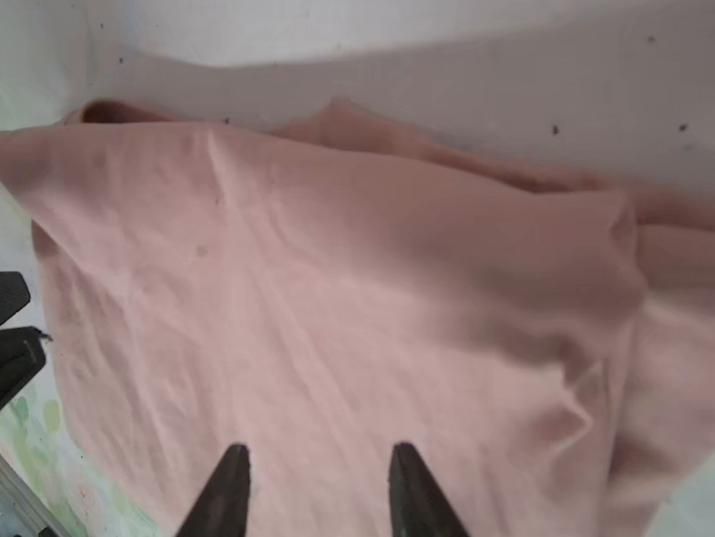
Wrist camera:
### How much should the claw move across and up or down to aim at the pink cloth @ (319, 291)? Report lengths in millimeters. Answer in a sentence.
You'd go 2 mm right and 15 mm up.

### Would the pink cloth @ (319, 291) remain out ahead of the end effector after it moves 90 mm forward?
no

